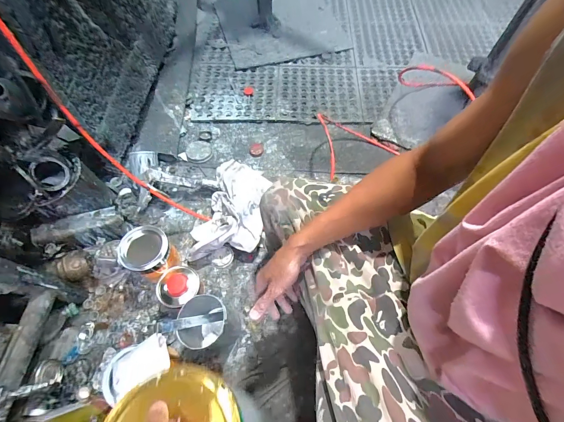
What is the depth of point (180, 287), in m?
0.674
